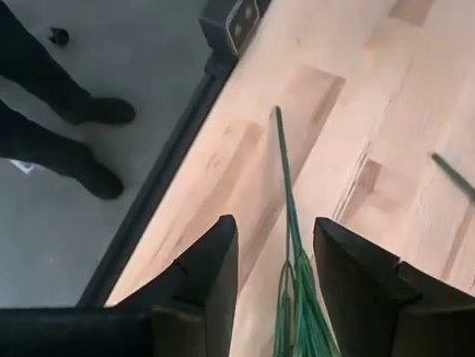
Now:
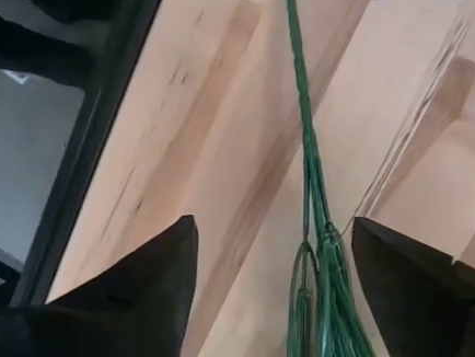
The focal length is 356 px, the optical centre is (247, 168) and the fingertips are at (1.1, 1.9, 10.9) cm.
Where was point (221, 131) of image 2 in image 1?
[237, 195]
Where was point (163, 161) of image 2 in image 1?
[199, 212]
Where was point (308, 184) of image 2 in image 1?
[288, 225]
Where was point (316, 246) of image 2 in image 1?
[294, 263]
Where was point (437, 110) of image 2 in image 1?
[360, 188]
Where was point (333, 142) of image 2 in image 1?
[303, 204]
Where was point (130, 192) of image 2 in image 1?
[174, 233]
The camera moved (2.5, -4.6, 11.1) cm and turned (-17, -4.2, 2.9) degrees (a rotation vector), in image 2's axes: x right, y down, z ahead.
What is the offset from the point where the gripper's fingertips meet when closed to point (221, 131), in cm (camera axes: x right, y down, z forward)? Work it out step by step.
In image 1: (237, 195)
Lens distortion: small
With the camera's turn undone = (237, 195) rotated by (17, 4.2, -2.9) degrees = (262, 88)
Shift in y = 88 - 131 = -43 px
Pixels from centre = 88 - 168 = -80 px
Depth = (focal length × move down - pixels from centre × move ahead) / shift = (356 × (-4.6) - (-80) × 11.1) / (-43) = (-1637.6 - (-888)) / (-43) = -749.6 / (-43) = 17.4 cm
Right of the camera = (x - centre x) × depth / focal length = (221 - 247) × 17.4 / 356 = -1.3 cm
Down from the camera = (y - centre y) × depth / focal length = (131 - 168) × 17.4 / 356 = -1.8 cm
From the fingertips = (right, down, depth) - fingertips = (-1.3, -1.8, 17.4) - (1.1, 1.9, 10.9) = (-2.4, -3.7, 6.5) cm
Between the fingers? no
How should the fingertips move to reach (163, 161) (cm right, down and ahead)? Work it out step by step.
In image 1: (199, 212)
Lens distortion: small
With the camera's turn undone = (199, 212) rotated by (17, 4.2, -2.9) degrees = (225, 107)
Shift in x = 225 - 163 = 62 px
Pixels from centre = 225 - 247 = -22 px
Depth = (focal length × move right - pixels from centre × move ahead) / shift = (356 × 2.5 - (-22) × 11.1) / 62 = (890 - (-244.2)) / 62 = 1134.2 / 62 = 18.3 cm
Right of the camera = (x - centre x) × depth / focal length = (163 - 247) × 18.3 / 356 = -4.3 cm
Down from the camera = (y - centre y) × depth / focal length = (161 - 168) × 18.3 / 356 = -0.4 cm
From the fingertips = (right, down, depth) - fingertips = (-4.3, -0.4, 18.3) - (1.1, 1.9, 10.9) = (-5.4, -2.3, 7.4) cm
Between the fingers? no
